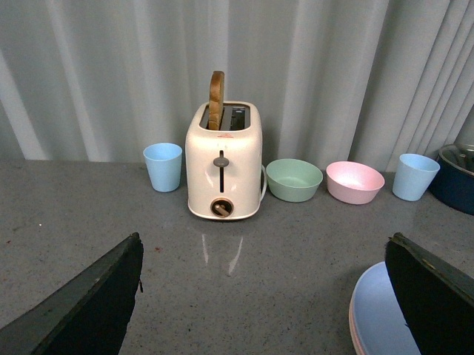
Is the blue plate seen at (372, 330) less than 0.8 m from where the fingers end? True or false?
True
